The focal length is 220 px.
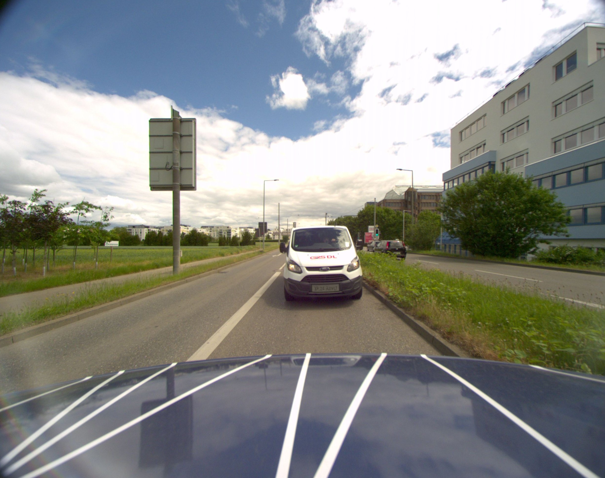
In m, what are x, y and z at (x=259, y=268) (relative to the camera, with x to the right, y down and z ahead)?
(-2.57, 1.79, 13.45)

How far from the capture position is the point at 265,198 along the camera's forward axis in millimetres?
31938

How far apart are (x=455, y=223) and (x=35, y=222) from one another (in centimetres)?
2877

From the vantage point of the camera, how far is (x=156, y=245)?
6964 centimetres

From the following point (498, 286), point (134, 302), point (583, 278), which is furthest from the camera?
point (583, 278)

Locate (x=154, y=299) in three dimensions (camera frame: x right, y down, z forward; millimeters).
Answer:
(-4428, 1820, 6832)

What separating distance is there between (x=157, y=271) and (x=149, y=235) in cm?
6358

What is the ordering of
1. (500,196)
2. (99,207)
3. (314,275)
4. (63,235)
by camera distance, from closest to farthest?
1. (314,275)
2. (500,196)
3. (63,235)
4. (99,207)

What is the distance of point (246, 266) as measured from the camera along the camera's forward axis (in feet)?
48.2

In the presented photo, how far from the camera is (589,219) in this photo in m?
18.8

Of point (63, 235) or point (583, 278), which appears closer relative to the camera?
point (583, 278)

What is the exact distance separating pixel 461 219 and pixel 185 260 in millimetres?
25070

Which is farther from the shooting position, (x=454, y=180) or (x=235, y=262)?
(x=454, y=180)

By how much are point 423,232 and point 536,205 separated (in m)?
9.81

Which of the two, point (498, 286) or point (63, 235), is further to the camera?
point (63, 235)

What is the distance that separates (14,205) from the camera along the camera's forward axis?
14938 millimetres

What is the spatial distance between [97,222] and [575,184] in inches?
1617

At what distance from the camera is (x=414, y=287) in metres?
5.08

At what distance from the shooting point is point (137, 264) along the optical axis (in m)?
19.3

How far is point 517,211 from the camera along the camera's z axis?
12448 mm

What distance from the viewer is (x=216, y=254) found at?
104ft

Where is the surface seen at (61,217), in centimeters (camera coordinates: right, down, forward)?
(-1606, -140, 1547)

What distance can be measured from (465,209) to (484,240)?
2465mm
